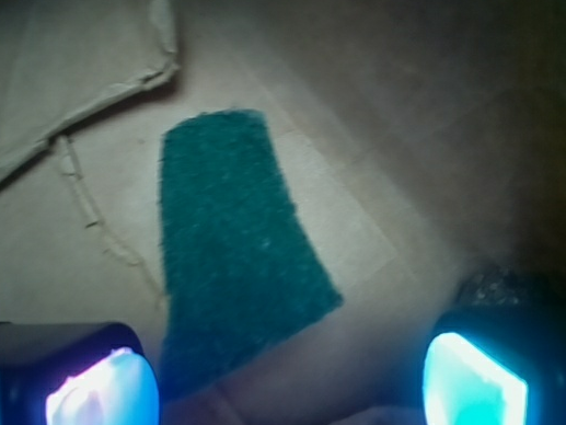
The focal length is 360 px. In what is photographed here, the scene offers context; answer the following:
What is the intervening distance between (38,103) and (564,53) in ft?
0.431

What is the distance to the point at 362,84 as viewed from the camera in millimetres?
105

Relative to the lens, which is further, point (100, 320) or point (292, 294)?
point (100, 320)

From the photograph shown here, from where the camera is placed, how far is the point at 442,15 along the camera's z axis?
8.4cm

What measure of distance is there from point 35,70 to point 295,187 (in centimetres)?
8.7

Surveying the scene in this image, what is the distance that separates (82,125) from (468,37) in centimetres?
10.6

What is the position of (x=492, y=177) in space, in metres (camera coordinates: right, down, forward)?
(0.055, -0.009, 0.095)

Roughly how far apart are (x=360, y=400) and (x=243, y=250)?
0.198 feet

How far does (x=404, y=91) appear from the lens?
3.94 inches

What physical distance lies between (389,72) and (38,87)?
4.04 inches

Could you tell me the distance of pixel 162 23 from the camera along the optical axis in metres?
0.088

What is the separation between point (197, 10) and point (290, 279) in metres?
0.089

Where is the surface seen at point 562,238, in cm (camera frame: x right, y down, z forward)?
(6.7, 0.6, 8.4)

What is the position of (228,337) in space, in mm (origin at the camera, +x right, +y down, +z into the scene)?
(-11, 26, 73)

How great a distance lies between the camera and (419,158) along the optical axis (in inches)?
4.12

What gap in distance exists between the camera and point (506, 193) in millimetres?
94

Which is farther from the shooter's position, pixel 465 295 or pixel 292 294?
pixel 465 295

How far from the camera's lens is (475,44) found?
8.3 cm

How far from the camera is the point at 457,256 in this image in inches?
4.24

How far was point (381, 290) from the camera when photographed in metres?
0.106
